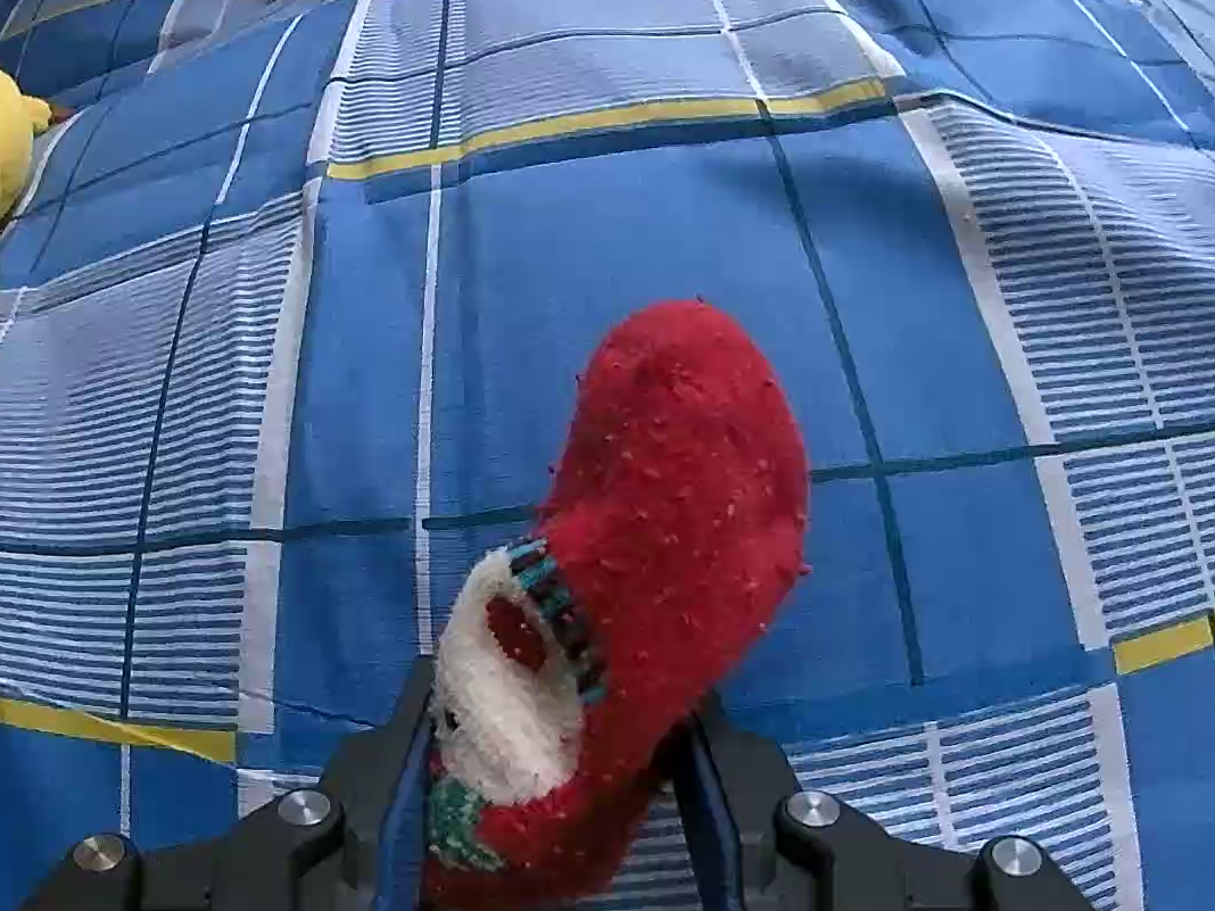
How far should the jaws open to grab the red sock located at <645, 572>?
3.8 centimeters.
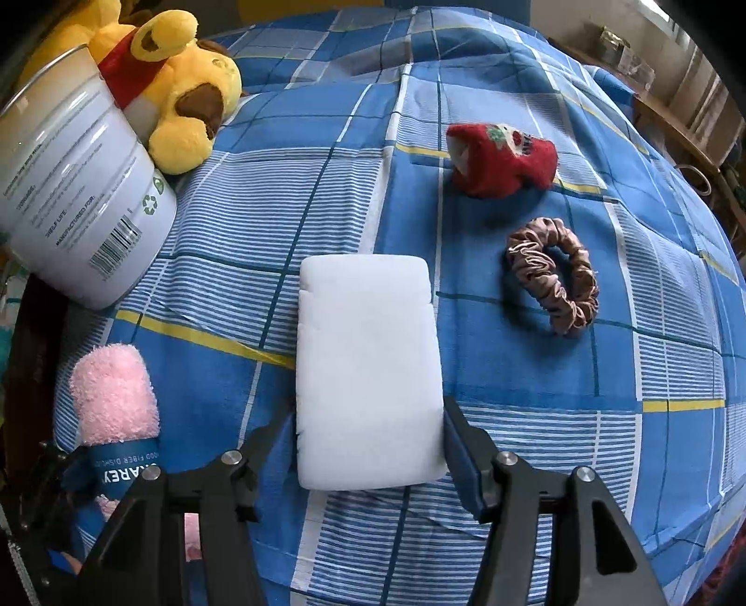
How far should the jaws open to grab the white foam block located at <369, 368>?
5.5 centimeters.
